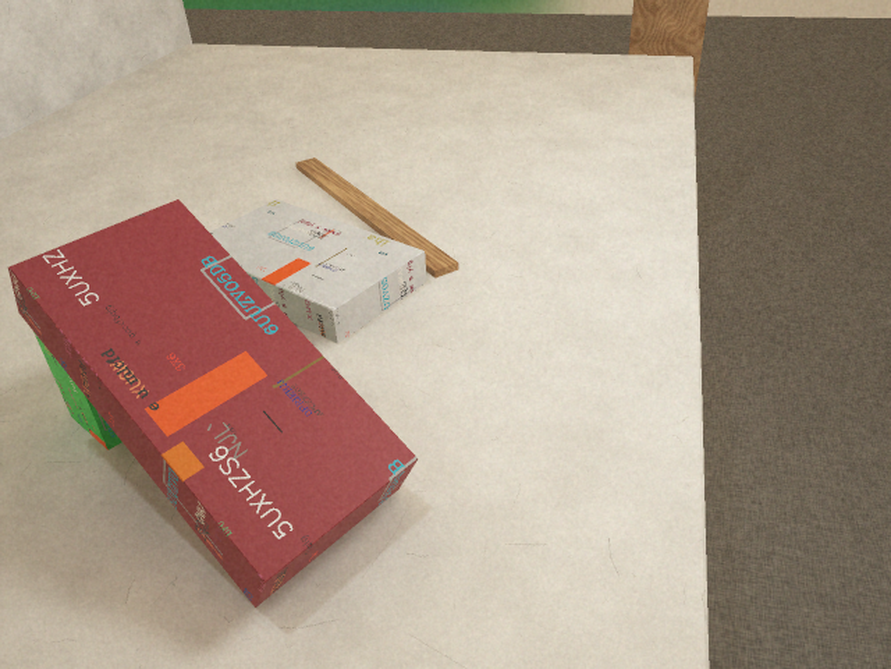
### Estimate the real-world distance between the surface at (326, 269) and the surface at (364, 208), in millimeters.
156 millimeters

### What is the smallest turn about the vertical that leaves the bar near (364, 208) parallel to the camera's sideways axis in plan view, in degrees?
57 deg

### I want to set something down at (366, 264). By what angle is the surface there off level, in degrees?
0 deg

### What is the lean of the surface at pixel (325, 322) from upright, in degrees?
0 deg

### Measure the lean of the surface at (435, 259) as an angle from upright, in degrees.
89 deg

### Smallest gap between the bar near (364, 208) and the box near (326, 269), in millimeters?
9 millimeters

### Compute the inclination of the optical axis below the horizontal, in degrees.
35 deg

